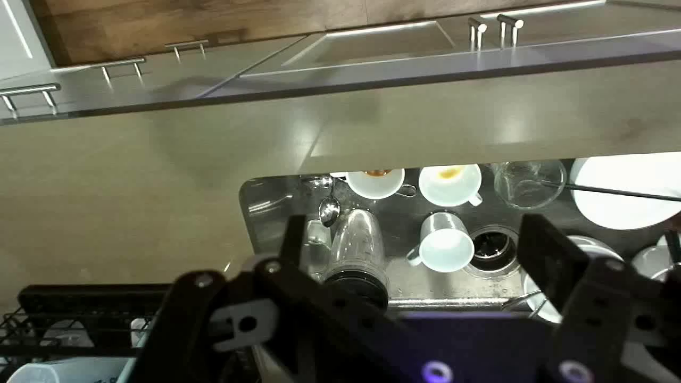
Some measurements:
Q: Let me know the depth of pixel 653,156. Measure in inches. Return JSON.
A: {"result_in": 20.4}
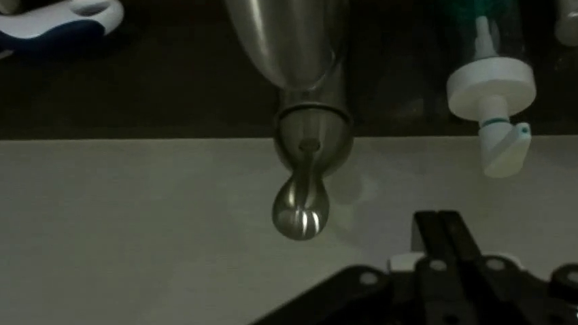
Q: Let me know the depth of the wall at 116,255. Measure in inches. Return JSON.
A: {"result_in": 16.6}
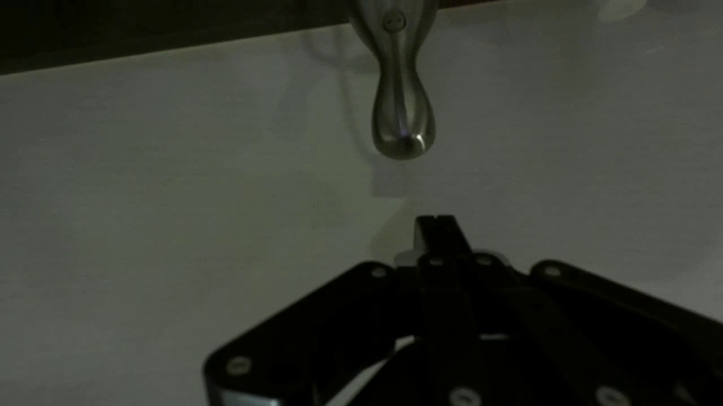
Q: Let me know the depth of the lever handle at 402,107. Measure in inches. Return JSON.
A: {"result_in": 6.7}
